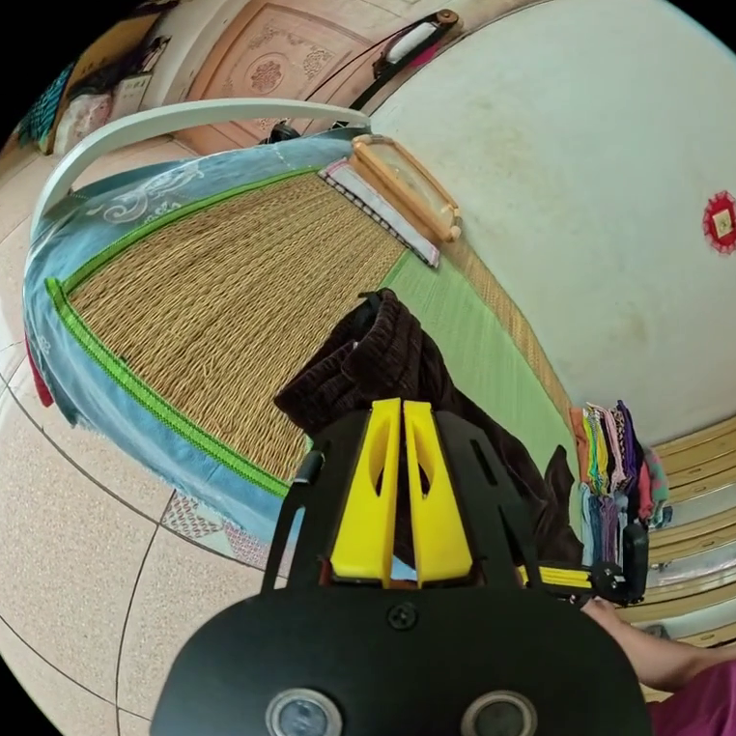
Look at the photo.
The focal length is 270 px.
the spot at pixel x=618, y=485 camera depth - 5.0 feet.
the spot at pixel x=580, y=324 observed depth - 5.6 feet.
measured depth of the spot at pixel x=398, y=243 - 3.4 feet.
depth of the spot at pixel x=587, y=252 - 4.5 feet.
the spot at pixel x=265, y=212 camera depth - 2.2 feet.
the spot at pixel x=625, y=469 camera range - 4.6 feet.
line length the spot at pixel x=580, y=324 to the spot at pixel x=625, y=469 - 4.0 feet.
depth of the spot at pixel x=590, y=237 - 4.3 feet.
